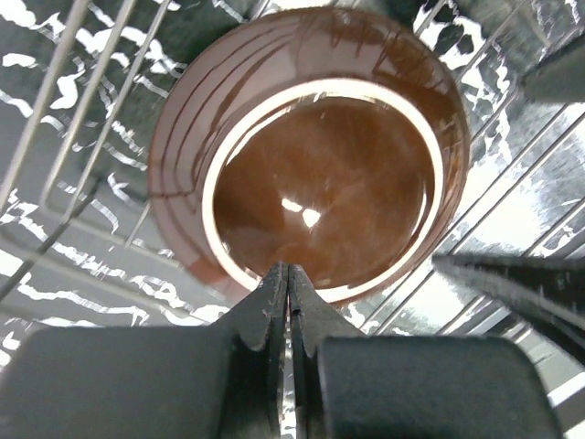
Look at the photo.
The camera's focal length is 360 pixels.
In terms of depth, which comes first from the camera: the spot at pixel [310, 305] or the spot at pixel [37, 120]?
A) the spot at pixel [37, 120]
B) the spot at pixel [310, 305]
B)
Of the glossy brown bowl located at [320, 174] and the spot at pixel [466, 220], which one is farther from the camera?
A) the glossy brown bowl located at [320, 174]
B) the spot at pixel [466, 220]
B)
Is the distance from the camera to the spot at pixel [40, 24] smaller than the distance from the camera to the spot at pixel [87, 153]?
A) Yes
B) No
A)
How far is the glossy brown bowl located at [320, 174] away from the spot at pixel [310, 305]?
A) 12 centimetres
B) 7 centimetres
C) 18 centimetres
B)
What's the depth of the spot at pixel [155, 126] in this frame?
A) 29 centimetres
B) 10 centimetres
C) 5 centimetres
D) 17 centimetres
D)
